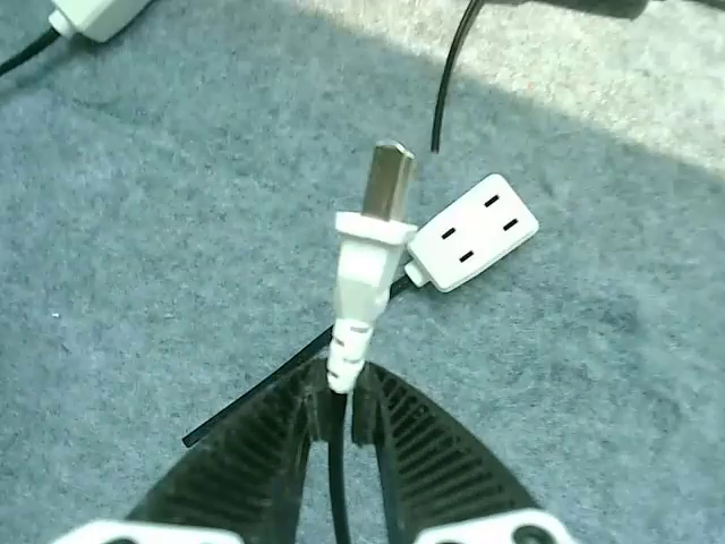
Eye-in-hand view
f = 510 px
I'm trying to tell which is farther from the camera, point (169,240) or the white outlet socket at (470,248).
point (169,240)
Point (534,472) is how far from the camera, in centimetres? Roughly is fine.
23
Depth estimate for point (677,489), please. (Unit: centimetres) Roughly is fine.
23
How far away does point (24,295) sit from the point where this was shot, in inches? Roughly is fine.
10
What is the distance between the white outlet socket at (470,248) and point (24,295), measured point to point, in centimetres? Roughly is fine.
22
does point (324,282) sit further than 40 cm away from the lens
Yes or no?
No.
